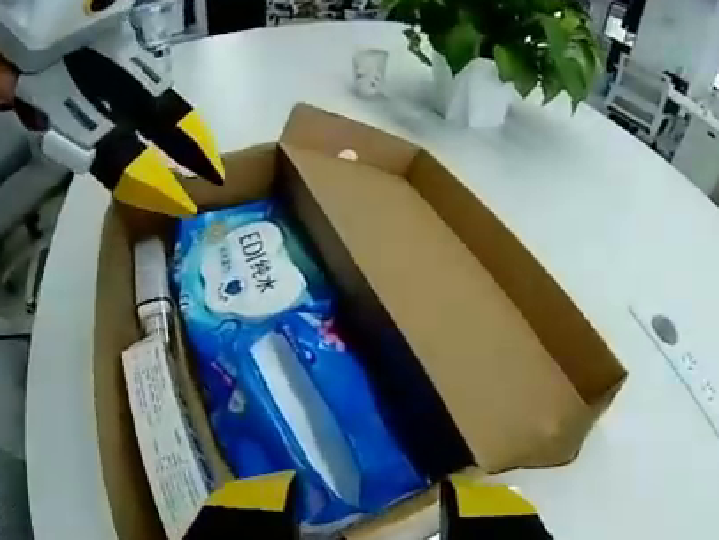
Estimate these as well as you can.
<question>Can you tell how far point (620,378) is from the camera?</question>
<answer>That's 20.9 centimeters.</answer>
<question>Report the depth difference of the small cup near (369,69) with respect to point (264,424).</question>
<answer>Close to 44.3 centimeters.</answer>
<question>Point (677,167) to point (627,84), how far?</question>
<answer>The distance is about 77.8 centimeters.</answer>
<question>Point to a brown cardboard shoe box.</question>
<answer>(528,305)</answer>
